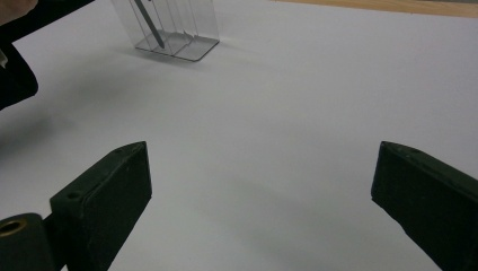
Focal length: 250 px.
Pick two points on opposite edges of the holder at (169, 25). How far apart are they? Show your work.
Physical span ~ 13.1 cm
Edge pixels: (126, 30), (217, 30)
Span in the image = 217 - 126 = 91 px
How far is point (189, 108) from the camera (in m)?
0.264
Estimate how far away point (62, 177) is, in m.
0.223
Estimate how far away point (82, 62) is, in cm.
36.3
